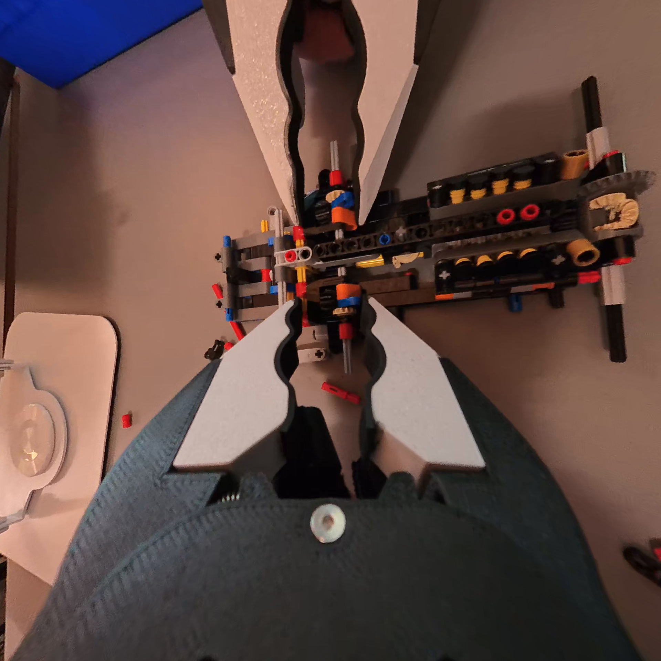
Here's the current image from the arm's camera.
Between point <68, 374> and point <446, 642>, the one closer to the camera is point <446, 642>.
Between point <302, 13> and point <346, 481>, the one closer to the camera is point <302, 13>.
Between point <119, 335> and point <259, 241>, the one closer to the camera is point <259, 241>.
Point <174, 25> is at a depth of 24.1 cm.
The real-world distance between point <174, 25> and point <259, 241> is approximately 23.7 cm.
